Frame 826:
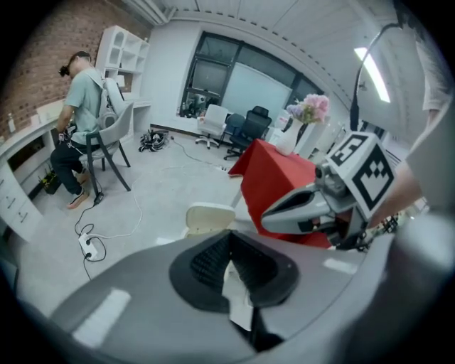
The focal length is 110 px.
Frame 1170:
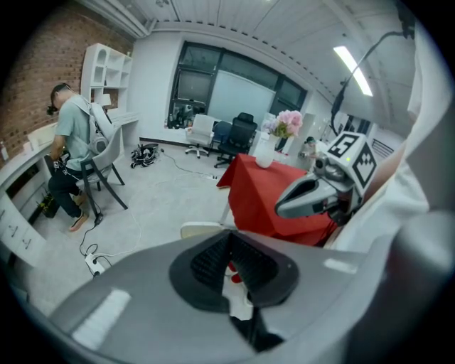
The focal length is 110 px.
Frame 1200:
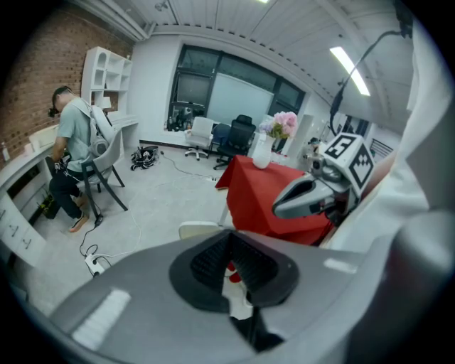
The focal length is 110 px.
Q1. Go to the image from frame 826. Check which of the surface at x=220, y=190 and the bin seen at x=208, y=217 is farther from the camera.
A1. The surface at x=220, y=190 lies farther out.

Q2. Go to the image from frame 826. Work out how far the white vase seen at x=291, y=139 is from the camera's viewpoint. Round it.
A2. Estimated at 51 cm.

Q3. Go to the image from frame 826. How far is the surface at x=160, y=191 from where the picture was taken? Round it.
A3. I'd estimate 101 cm.

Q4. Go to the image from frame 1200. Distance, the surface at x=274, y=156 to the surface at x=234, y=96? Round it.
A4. Roughly 199 cm.

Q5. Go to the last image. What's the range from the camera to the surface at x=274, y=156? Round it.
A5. Estimated at 296 cm.

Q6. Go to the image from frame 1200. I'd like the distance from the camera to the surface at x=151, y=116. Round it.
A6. I'd say 196 cm.

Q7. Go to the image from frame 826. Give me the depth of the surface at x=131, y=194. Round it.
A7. 84 cm or so.

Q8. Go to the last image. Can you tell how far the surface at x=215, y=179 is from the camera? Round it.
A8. The camera is 181 cm from the surface at x=215, y=179.

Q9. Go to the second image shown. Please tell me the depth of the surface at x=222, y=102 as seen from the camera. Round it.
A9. 241 cm or so.

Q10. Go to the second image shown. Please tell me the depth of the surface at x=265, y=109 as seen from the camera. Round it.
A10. Roughly 268 cm.

